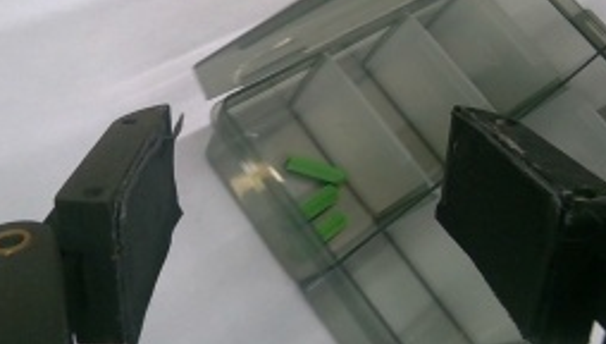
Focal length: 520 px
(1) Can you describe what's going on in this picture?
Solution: Two dark gripper fingers reach in from the left and right above a clear, smoky plastic container divided into compartments. Three small green pieces lie in one of the compartments. Everything sits on a plain white surface.
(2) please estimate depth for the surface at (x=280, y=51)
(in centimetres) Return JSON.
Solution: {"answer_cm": 23.0}
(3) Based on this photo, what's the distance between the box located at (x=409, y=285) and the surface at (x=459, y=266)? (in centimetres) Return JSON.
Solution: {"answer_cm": 2.5}
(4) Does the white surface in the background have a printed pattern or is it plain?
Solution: Plain, with no printed pattern
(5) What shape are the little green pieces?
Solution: Short, narrow bars
